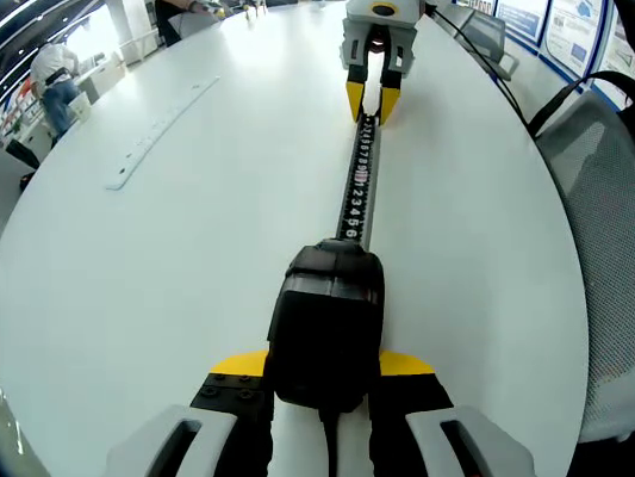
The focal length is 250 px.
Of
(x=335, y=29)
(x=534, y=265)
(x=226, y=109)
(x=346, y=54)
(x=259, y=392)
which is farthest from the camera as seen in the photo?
(x=335, y=29)

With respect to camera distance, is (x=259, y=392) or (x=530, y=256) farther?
(x=530, y=256)

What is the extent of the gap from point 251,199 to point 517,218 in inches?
10.83

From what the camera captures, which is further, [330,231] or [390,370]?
[330,231]

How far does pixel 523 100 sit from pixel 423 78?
244.0 cm

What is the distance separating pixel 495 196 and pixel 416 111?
0.538 ft

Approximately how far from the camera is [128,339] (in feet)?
0.535

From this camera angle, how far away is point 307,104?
0.314 metres

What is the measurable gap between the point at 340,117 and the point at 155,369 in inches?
13.20

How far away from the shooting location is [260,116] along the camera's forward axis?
1.003 ft

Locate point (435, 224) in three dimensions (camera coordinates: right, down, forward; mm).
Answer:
(104, -12, 206)

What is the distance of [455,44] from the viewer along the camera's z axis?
545 mm

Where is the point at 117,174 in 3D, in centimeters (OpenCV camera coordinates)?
(-29.8, -9.2, 27.6)

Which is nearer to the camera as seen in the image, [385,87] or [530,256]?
[530,256]

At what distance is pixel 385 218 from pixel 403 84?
0.956 feet

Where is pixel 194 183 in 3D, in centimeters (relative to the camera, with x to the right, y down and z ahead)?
(-13.5, -6.0, 24.8)

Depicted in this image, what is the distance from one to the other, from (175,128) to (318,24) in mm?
672

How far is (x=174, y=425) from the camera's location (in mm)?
49

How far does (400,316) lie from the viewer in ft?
0.553

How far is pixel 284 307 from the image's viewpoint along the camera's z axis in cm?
8.8

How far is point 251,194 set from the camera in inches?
9.17

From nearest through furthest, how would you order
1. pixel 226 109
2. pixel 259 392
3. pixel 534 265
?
pixel 259 392 < pixel 534 265 < pixel 226 109

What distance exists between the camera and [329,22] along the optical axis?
2.123 ft
